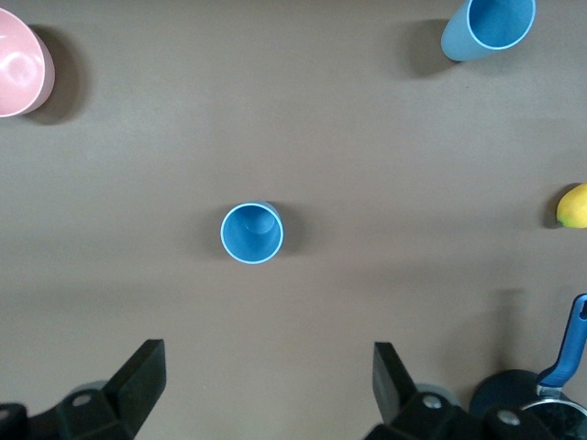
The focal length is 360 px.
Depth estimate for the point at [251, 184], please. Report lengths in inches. Approximately 21.3 inches.
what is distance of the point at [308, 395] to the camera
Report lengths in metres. Approximately 0.613 metres.
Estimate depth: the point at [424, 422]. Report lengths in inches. Approximately 3.7 inches.
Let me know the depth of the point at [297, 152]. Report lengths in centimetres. Approximately 53.2 centimetres.
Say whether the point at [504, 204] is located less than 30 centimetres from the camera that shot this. No.
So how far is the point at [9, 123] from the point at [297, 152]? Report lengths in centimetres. Approximately 42.8 centimetres.
